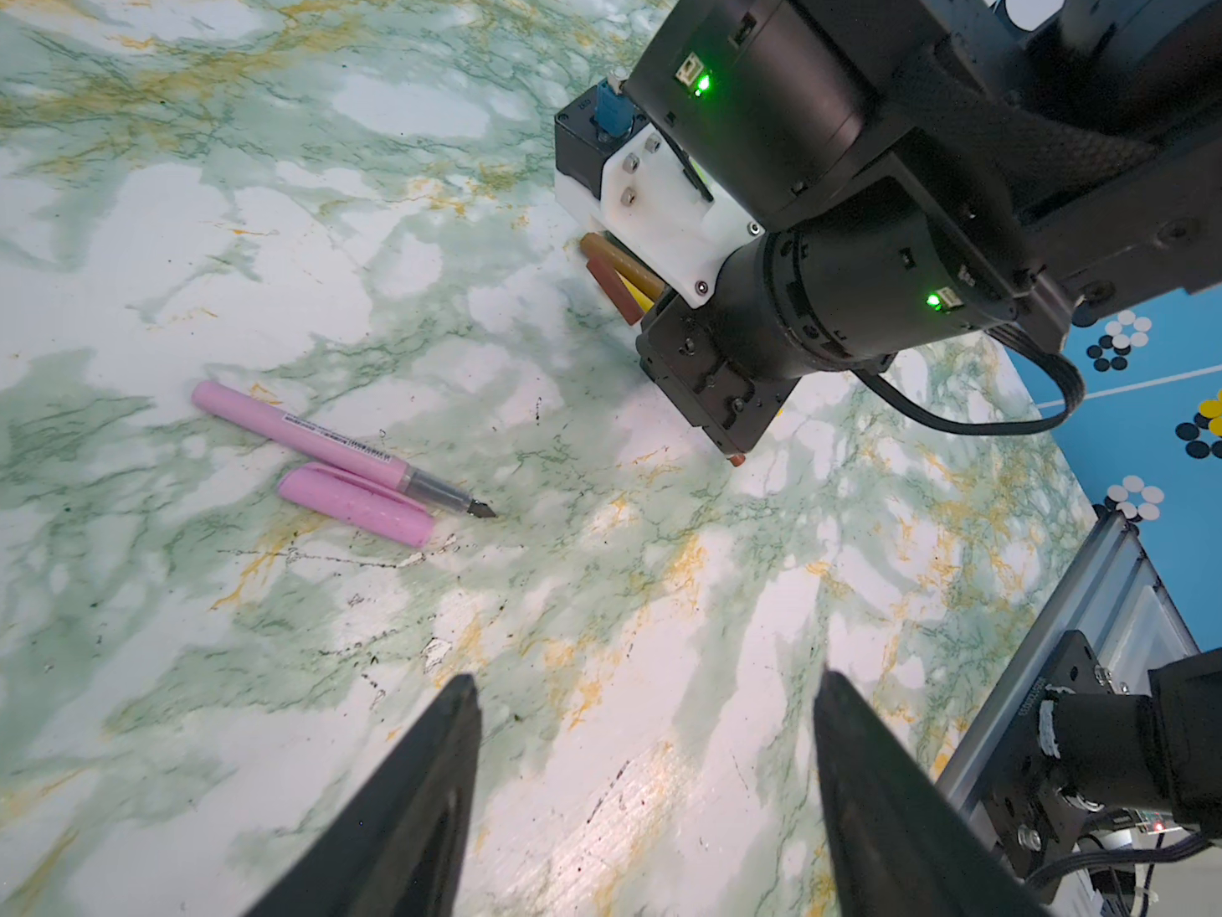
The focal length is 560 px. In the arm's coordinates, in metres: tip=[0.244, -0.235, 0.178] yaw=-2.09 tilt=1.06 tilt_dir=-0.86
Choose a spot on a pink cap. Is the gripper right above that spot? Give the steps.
Pink cap: at (317, 486)
Where the gripper would land: (418, 706)
Error right in the image ~ -0.053 m
Error up in the image ~ 0.071 m
Image right, in the arm's axes = (cos(yaw), sin(yaw)) = (cos(-2.09), sin(-2.09)) = (-0.496, -0.868)
Image up, in the arm's axes = (-sin(yaw), cos(yaw)) = (0.868, -0.496)
Move = error right * image right + error up * image up = -0.053 * (-0.496, -0.868) + 0.071 * (0.868, -0.496) = (0.088, 0.011) m
Goal = tip + move = (0.244, -0.235) + (0.088, 0.011) = (0.332, -0.224) m
Length of the move = sqrt(0.088**2 + 0.011**2) = 0.089 m
Lined up (within 0.02 m)? 0.089 >= 0.02, so no
